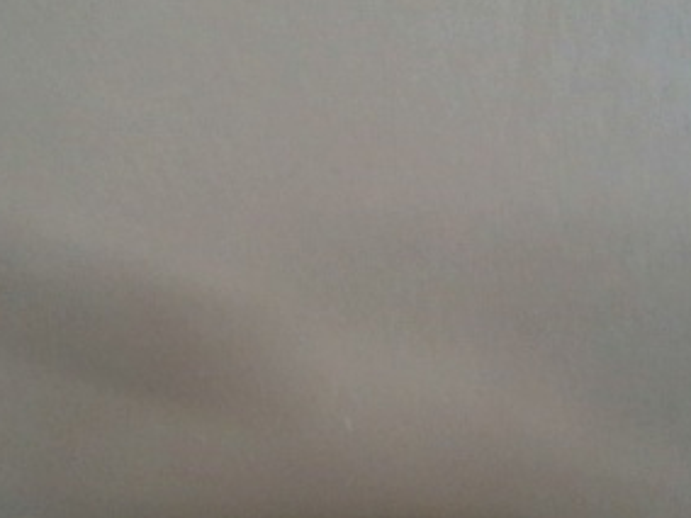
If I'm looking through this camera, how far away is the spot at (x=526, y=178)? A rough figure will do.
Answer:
26 cm
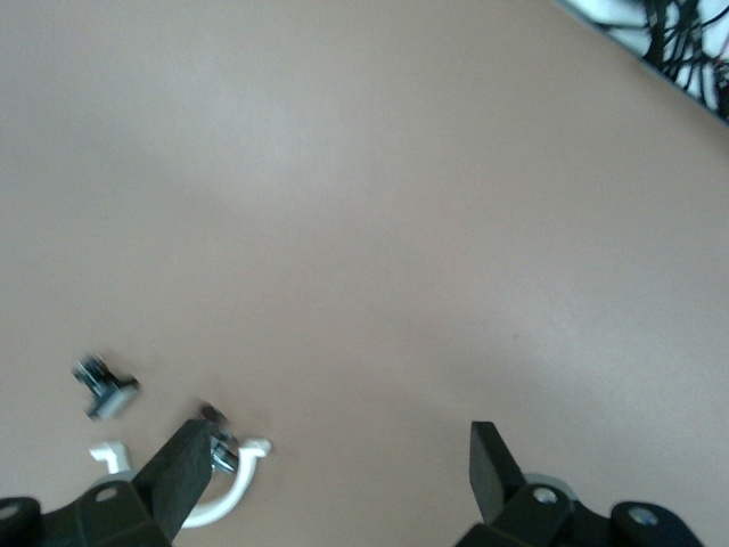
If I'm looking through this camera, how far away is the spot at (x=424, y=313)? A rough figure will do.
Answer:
49 cm
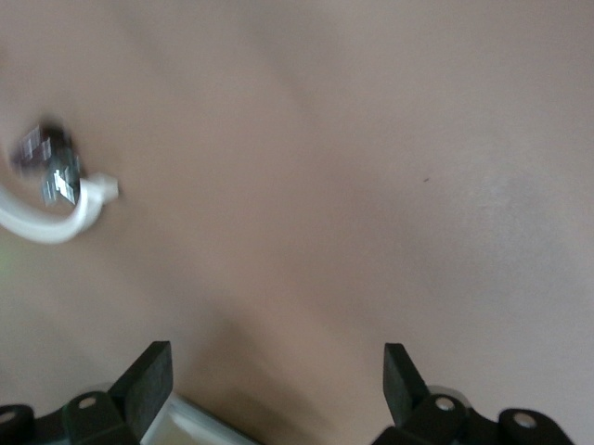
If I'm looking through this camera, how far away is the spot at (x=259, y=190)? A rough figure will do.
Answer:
34 cm
